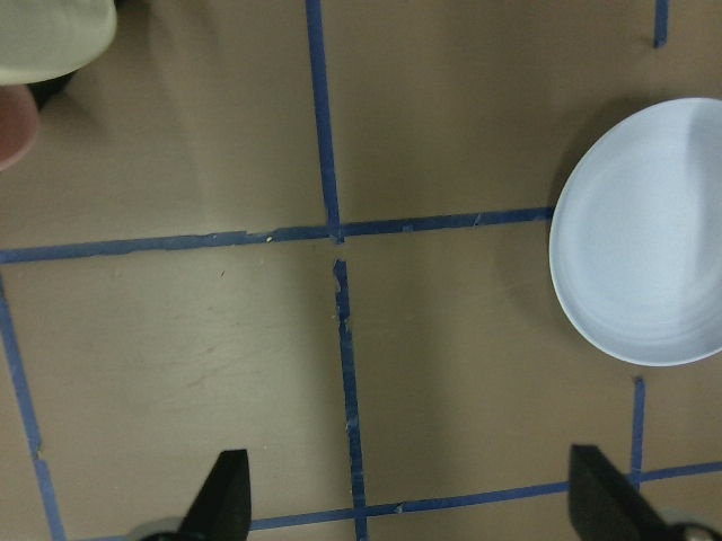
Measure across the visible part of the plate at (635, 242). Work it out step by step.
Physical span ~ 18.5 cm
Edges: (635, 114), (635, 363)
Span in pixels = 363 - 114 = 249 px
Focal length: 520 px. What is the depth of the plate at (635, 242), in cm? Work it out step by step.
Distance = focal length * physical span / span in pixels = 520 * 18.5 / 249 = 38.6 cm
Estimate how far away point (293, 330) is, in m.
0.396
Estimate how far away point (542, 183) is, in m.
0.389
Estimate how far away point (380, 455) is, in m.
0.427
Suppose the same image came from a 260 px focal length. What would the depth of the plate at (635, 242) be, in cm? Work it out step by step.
Distance = focal length * physical span / span in pixels = 260 * 18.5 / 249 = 19.3 cm
